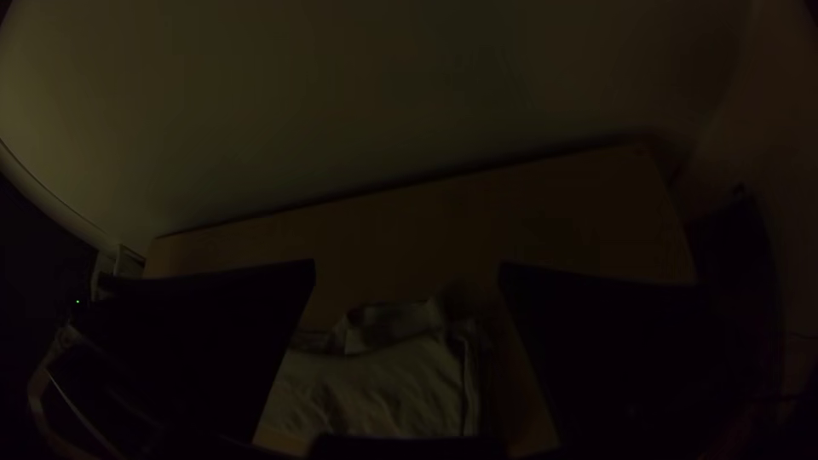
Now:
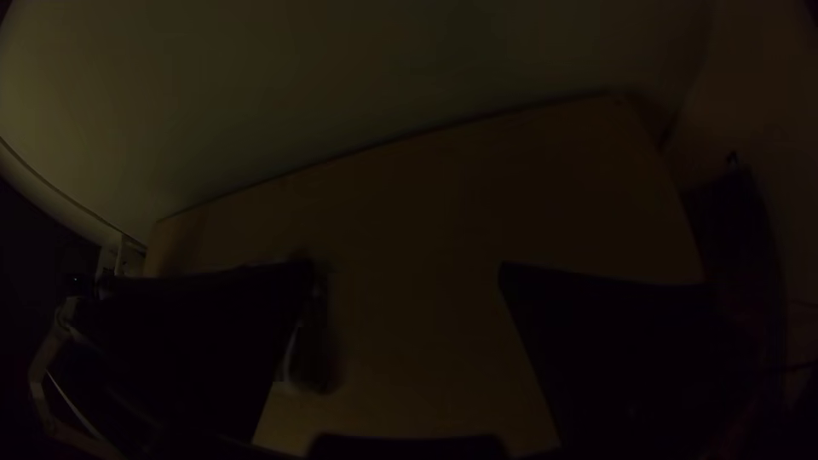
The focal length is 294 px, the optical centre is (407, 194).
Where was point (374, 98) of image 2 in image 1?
[383, 140]
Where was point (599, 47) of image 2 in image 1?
[625, 92]
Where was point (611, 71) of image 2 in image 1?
[633, 116]
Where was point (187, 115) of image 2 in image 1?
[182, 143]
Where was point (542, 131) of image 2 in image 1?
[560, 184]
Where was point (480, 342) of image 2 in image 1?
[483, 403]
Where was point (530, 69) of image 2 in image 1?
[552, 115]
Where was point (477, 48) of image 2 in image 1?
[499, 93]
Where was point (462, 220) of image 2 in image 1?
[472, 280]
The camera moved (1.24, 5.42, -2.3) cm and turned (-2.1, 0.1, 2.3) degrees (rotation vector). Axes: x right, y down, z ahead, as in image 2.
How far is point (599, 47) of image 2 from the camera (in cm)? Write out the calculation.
Match in image 1: (625, 92)
Lens distortion: too large to triangulate
Depth ≈ 32.7 cm
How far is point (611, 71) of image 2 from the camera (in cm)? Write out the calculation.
Match in image 1: (633, 116)
Lens distortion: too large to triangulate
Depth ≈ 36.2 cm
